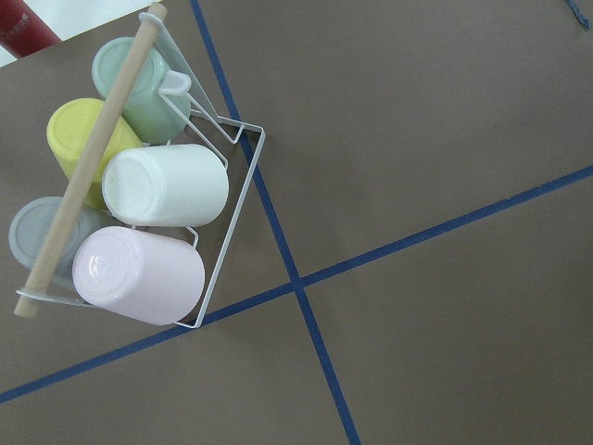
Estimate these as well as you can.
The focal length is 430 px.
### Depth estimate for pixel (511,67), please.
18.8 inches.

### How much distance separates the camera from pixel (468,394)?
16.1 inches.

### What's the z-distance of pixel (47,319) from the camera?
18.6 inches.

